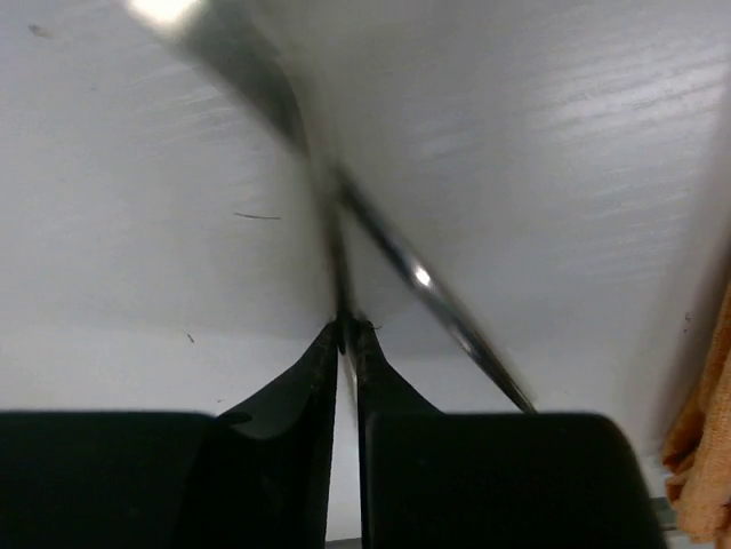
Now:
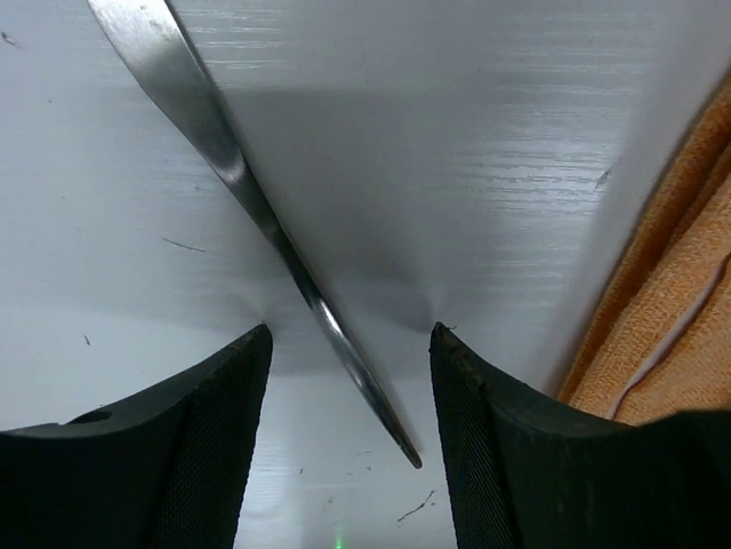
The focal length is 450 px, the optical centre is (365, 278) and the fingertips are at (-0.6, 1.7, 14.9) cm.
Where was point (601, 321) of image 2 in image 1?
out of view
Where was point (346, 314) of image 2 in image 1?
[445, 274]
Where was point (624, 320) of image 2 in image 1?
out of view
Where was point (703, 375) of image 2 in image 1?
out of view
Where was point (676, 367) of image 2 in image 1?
out of view
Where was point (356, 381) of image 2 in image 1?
[463, 345]
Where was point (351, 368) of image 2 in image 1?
[455, 332]
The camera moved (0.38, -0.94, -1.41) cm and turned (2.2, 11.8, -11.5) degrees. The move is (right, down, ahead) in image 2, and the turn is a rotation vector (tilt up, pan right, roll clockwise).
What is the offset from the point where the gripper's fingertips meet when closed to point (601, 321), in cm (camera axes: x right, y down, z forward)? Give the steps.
Same point in image 1: out of view, so can't triangulate
Depth by eye: about 14.3 cm
Right of the camera = (x - centre x) * depth / focal length = (601 - 365) * 14.3 / 450 = 7.5 cm
Down from the camera = (y - centre y) * depth / focal length = (321 - 278) * 14.3 / 450 = 1.4 cm
Offset = (right, down, depth) - fingertips = (7.5, 1.4, 14.3) - (-0.6, 1.7, 14.9) = (8.1, -0.3, -0.6) cm
Would closing now pinch that exact spot? no
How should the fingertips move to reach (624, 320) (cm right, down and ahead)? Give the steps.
Same point in image 1: out of view, so can't triangulate
Depth by eye: about 13.2 cm
Right of the camera = (x - centre x) * depth / focal length = (624 - 365) * 13.2 / 450 = 7.6 cm
Down from the camera = (y - centre y) * depth / focal length = (320 - 278) * 13.2 / 450 = 1.2 cm
Offset = (right, down, depth) - fingertips = (7.6, 1.2, 13.2) - (-0.6, 1.7, 14.9) = (8.2, -0.5, -1.7) cm
Would closing now pinch that exact spot? no
